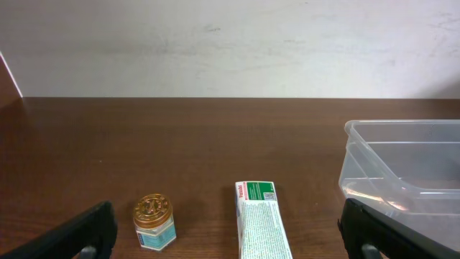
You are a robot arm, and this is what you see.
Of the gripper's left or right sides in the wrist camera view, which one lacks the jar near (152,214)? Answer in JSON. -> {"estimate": "right"}
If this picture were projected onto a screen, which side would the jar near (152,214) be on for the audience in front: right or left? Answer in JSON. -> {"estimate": "left"}
